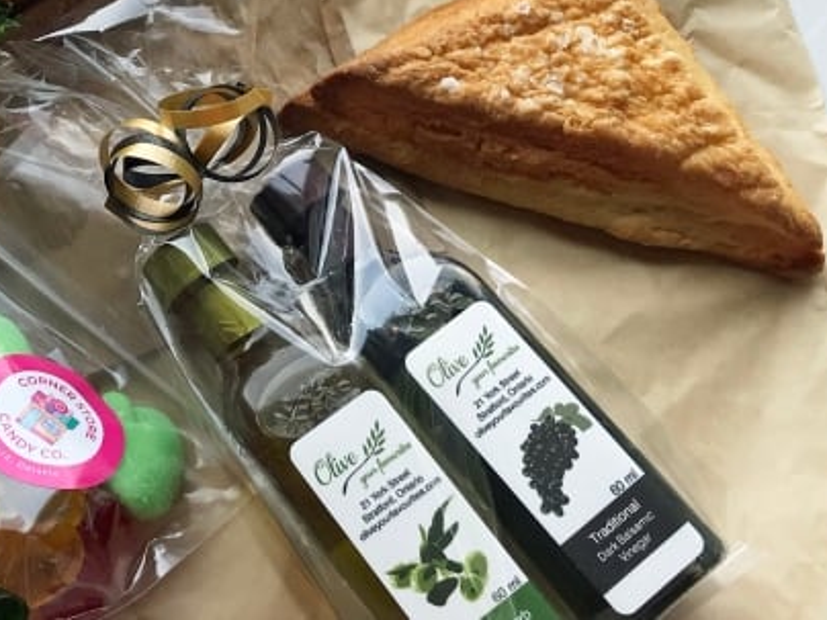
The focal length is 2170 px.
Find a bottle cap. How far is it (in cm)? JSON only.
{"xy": [199, 285], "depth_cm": 50.0}
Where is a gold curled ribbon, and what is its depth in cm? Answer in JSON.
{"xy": [185, 154], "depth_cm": 50.3}
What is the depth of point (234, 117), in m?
0.50
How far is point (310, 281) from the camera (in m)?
0.52
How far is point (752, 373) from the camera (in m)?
0.55
